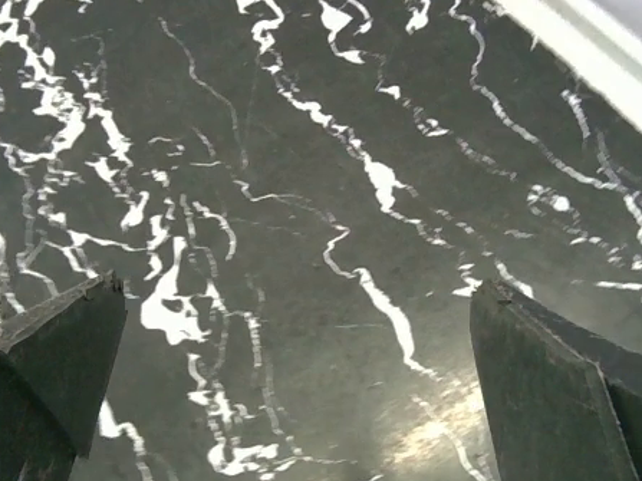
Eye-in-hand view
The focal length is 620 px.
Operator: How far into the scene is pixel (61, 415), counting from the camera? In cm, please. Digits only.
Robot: 11.6
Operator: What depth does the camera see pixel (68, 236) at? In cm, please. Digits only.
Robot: 34.7
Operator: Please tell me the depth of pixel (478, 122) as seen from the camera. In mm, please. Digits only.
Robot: 310
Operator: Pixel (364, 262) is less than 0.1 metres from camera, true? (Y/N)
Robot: N.
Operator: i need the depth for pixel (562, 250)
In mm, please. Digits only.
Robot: 278
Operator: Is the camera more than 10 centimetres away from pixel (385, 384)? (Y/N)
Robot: Y.
